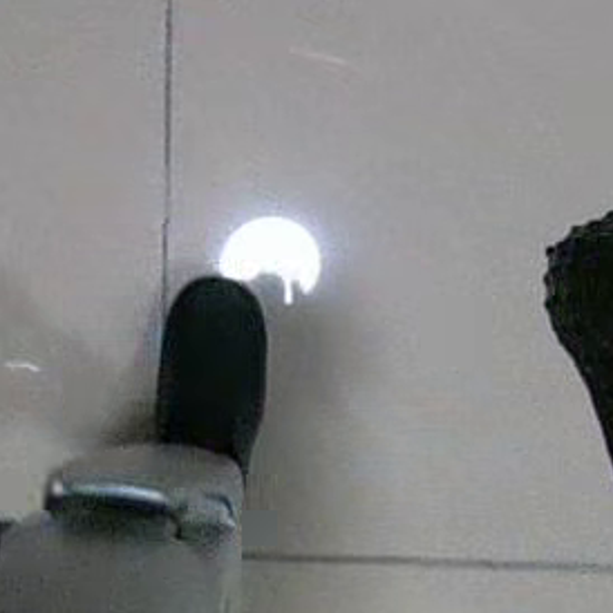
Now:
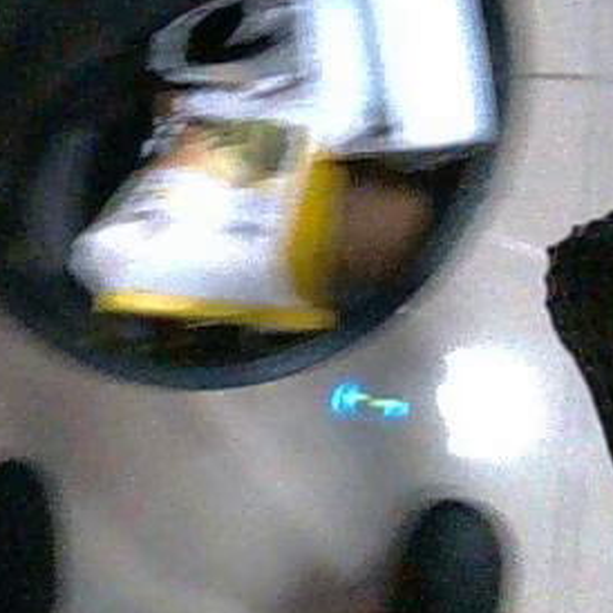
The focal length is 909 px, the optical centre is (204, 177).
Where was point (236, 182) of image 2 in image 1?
out of view
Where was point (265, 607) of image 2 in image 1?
out of view
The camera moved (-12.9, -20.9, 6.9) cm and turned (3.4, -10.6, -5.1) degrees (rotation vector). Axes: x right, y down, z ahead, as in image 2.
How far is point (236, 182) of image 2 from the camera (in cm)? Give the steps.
In image 1: out of view, so can't triangulate
Depth ≈ 45.6 cm
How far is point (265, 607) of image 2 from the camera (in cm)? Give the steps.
In image 1: out of view, so can't triangulate
Depth ≈ 57.6 cm
